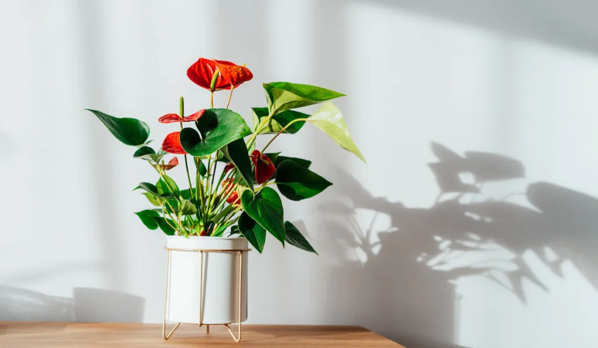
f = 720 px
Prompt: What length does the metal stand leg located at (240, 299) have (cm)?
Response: 15.3 centimetres.

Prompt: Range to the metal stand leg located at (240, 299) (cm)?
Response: 117.4 centimetres.

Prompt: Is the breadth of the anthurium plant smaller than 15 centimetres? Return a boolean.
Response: False

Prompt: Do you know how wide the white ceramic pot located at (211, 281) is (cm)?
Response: 12.7 centimetres.

